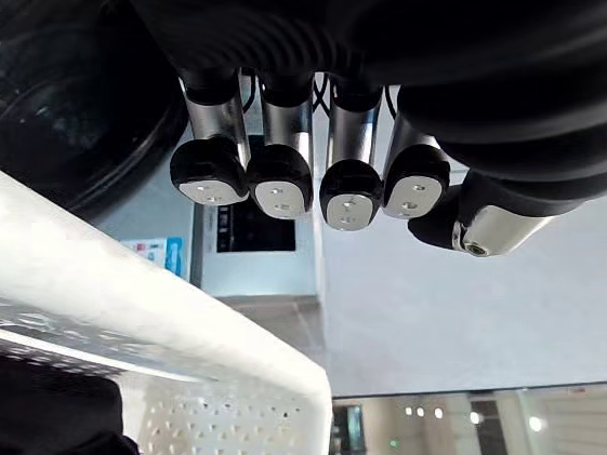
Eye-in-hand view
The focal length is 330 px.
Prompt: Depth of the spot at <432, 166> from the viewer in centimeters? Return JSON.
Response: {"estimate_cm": 9.3}

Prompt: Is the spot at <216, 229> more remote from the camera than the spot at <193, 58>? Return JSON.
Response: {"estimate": true}

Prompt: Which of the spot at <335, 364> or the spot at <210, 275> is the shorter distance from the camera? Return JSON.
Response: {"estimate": "spot at <210, 275>"}

